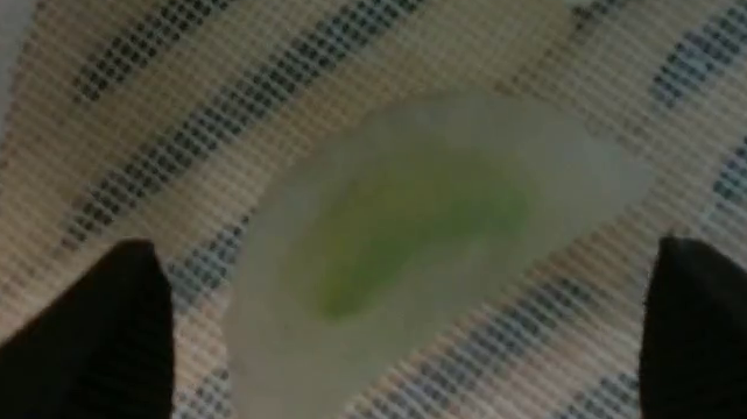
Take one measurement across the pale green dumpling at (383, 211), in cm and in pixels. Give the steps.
Real size ≈ 2.4 cm
Endpoints: (332, 140), (459, 316)
Size in pixels = √((459 − 332)² + (316 − 140)²) = 217 px
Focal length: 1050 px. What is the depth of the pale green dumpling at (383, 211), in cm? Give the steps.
Distance from the camera = focal length × real size / size in pixels = 1050 × 2.4 / 217 = 11.6 cm
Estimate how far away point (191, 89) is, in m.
0.12
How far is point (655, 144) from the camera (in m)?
0.12
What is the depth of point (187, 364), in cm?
12.0
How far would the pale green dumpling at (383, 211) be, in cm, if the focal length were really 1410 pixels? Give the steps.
Distance from the camera = focal length × real size / size in pixels = 1410 × 2.4 / 217 = 15.6 cm
